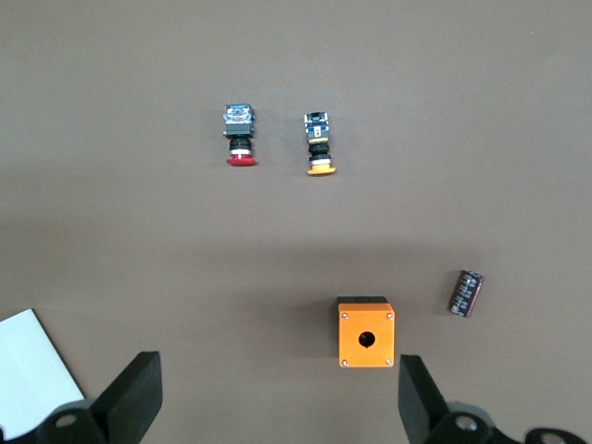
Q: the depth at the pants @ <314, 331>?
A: Not in this picture
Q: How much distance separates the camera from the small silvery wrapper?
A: Not visible
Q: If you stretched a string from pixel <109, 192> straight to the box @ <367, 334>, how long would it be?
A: 0.413 meters
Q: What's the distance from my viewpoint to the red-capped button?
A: 0.539 meters
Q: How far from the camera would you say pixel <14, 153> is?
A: 0.583 meters
